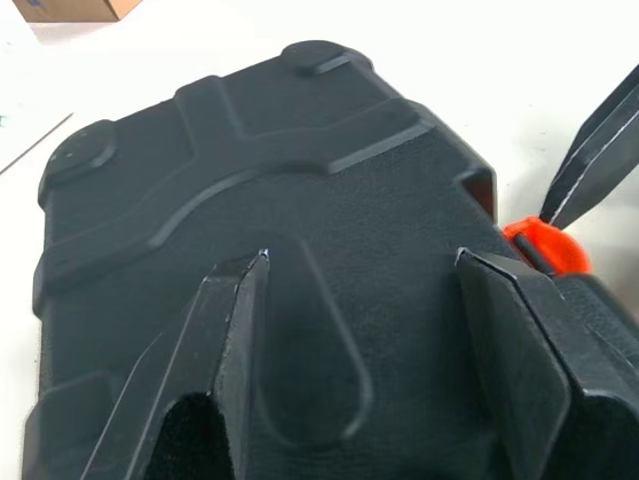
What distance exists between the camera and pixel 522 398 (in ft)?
0.21

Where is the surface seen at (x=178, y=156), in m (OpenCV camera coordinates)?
(-0.042, -0.025, 0.136)

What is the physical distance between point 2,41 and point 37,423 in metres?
0.23

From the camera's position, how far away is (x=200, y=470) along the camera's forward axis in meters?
0.06

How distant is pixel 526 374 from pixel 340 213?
60 millimetres

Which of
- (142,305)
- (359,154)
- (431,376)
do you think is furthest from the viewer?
(359,154)

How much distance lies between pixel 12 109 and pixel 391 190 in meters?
0.25

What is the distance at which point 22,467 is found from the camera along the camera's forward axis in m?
0.10

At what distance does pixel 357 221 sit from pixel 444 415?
0.159ft

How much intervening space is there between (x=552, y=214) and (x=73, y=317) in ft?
0.46

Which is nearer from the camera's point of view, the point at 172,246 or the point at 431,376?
the point at 431,376

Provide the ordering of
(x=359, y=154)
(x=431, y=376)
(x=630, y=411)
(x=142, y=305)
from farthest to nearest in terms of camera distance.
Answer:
(x=359, y=154) → (x=142, y=305) → (x=431, y=376) → (x=630, y=411)

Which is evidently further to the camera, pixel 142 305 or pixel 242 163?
pixel 242 163

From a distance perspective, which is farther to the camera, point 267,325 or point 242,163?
point 242,163

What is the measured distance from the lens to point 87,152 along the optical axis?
151 mm

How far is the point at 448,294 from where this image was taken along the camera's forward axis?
3.74 inches

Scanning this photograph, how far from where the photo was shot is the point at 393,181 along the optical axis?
116mm

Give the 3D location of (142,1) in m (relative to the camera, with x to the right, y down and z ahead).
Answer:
(-0.135, -0.183, 0.345)

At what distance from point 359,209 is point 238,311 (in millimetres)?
50

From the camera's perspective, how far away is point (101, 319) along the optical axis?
0.11 meters

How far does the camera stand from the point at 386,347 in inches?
3.61

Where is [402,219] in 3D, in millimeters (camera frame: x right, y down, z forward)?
(20, -5, 110)

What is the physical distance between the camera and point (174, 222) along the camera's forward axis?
0.12 metres
